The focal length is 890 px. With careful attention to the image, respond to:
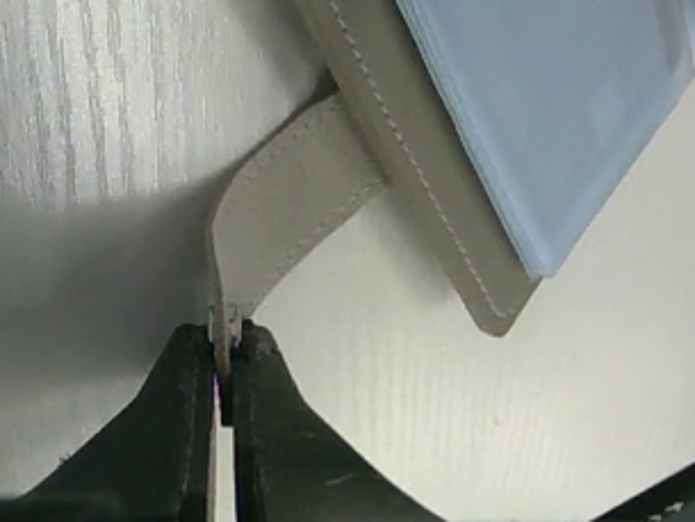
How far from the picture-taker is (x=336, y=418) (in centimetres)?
18.0

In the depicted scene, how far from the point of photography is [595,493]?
26.2 centimetres

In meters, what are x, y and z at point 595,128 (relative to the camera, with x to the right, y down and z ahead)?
(0.045, -0.025, 0.171)

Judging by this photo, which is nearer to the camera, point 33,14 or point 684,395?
point 33,14

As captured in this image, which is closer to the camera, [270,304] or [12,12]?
[12,12]

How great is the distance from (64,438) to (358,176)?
66mm

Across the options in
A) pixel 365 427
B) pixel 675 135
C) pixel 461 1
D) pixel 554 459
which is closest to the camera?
pixel 461 1

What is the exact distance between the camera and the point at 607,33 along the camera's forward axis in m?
0.165

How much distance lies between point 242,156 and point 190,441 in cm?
6.1

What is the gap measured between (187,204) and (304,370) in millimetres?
45

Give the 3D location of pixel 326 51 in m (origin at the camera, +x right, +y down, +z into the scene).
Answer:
(-0.003, -0.031, 0.133)

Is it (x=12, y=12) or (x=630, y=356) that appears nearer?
(x=12, y=12)

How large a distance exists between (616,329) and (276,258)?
0.118 meters

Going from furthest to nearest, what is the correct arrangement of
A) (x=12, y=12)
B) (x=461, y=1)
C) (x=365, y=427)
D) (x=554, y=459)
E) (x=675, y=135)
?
1. (x=554, y=459)
2. (x=675, y=135)
3. (x=365, y=427)
4. (x=461, y=1)
5. (x=12, y=12)

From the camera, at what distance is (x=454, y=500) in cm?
21.9

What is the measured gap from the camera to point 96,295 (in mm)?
135

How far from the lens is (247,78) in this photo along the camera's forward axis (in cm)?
13.8

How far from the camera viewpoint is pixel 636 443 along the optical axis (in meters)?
0.266

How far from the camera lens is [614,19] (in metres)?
0.165

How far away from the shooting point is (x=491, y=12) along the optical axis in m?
0.143

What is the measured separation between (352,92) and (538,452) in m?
0.131

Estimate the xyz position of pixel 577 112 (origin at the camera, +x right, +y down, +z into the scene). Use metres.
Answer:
(0.041, -0.027, 0.166)

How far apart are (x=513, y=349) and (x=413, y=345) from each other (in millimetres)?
34
